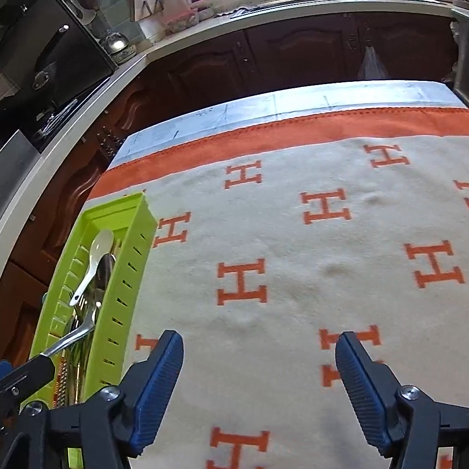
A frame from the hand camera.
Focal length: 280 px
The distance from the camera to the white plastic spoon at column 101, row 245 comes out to 12.9 inches.
